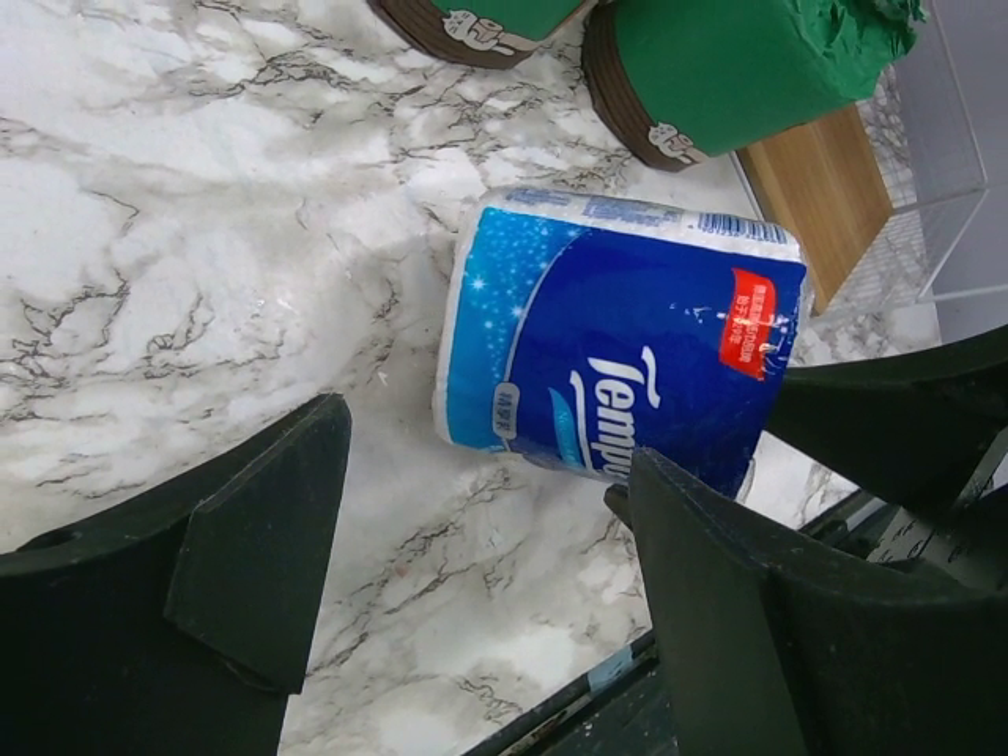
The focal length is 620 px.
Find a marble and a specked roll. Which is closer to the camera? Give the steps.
Marble: at (240, 181), depth ≈ 23.8 cm
Specked roll: at (615, 326), depth ≈ 19.3 cm
Compare the depths: 19.3 < 23.8
Closer: specked roll
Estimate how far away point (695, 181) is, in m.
0.408
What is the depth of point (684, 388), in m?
0.191
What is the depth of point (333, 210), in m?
0.260
